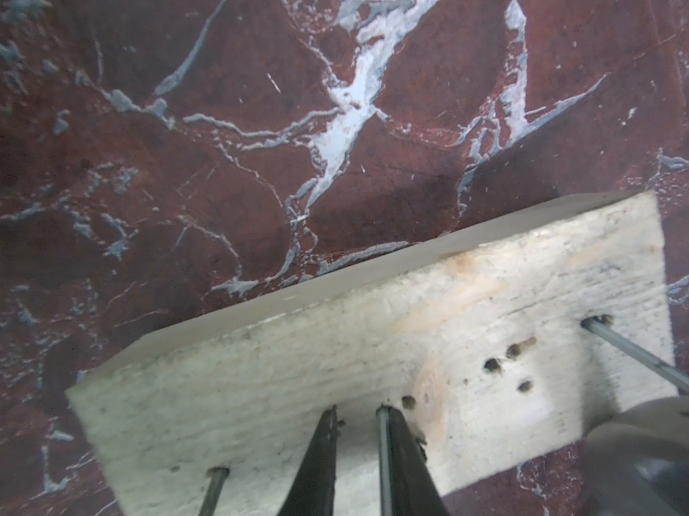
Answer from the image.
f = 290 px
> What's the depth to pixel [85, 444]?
13.6 centimeters.
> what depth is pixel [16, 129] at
12.1 centimeters.
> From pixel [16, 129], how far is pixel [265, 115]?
9.5 centimeters.
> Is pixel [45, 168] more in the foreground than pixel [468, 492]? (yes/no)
Yes.
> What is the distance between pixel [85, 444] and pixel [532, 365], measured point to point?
18.8 centimeters.
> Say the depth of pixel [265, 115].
12.4 centimeters.
